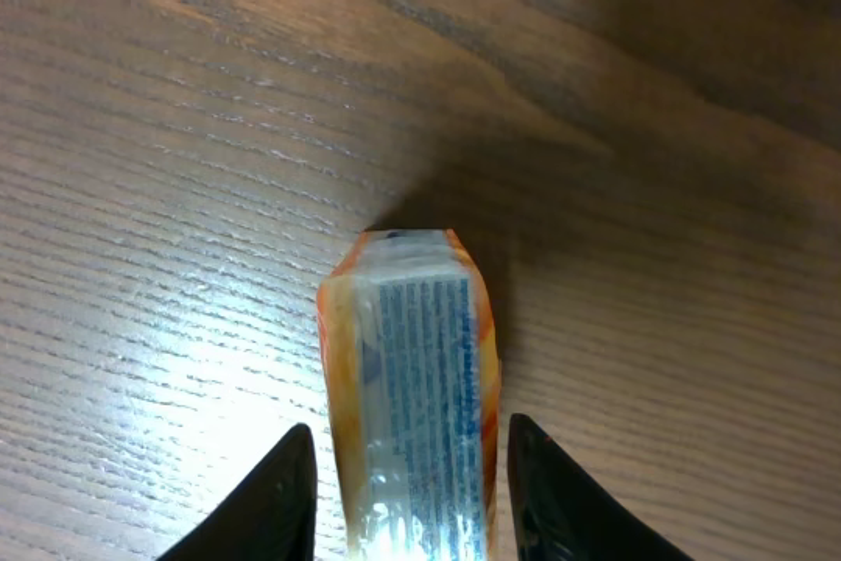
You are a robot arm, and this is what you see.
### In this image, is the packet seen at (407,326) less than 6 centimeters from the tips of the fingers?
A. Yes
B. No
A. Yes

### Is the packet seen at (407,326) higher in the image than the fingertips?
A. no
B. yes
B. yes

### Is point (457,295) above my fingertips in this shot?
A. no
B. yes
B. yes

